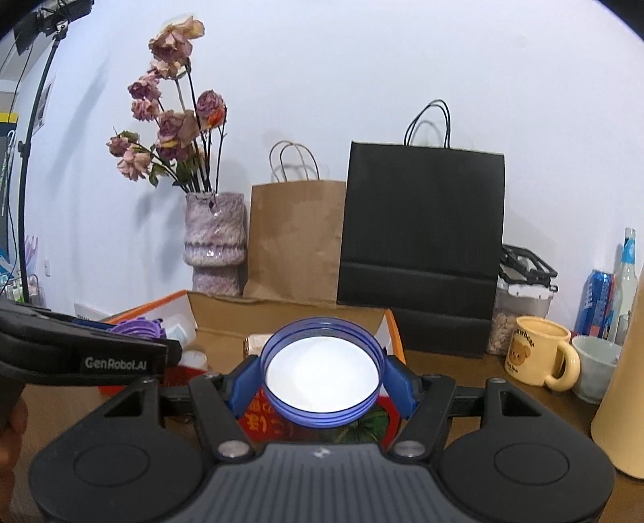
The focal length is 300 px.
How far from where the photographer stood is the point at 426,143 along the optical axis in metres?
0.502

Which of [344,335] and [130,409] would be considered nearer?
[130,409]

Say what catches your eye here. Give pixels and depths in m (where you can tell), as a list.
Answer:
- clear lidded container [521,310]
- blue drink can [598,304]
- yellow bear-print mug [539,350]: 0.326 m

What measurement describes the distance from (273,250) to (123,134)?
0.491 m

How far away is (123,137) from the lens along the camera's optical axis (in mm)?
530

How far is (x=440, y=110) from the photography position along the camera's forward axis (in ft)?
1.556

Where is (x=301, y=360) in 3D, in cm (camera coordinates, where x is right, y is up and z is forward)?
(-1.1, -3.6, 15.4)

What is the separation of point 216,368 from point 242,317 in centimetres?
11.5

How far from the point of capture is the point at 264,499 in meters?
0.042

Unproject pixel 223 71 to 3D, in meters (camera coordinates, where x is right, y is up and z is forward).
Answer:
(-0.256, 0.563, 0.584)

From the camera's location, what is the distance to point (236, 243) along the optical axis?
1.904 ft

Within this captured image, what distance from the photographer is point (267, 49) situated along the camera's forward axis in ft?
1.774

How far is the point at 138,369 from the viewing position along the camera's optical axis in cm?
10.7

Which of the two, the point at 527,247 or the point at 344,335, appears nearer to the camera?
the point at 344,335

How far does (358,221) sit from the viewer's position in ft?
1.525

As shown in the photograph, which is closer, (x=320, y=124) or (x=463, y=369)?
(x=463, y=369)

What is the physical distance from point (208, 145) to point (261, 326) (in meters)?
0.344

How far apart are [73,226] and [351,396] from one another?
4.414ft
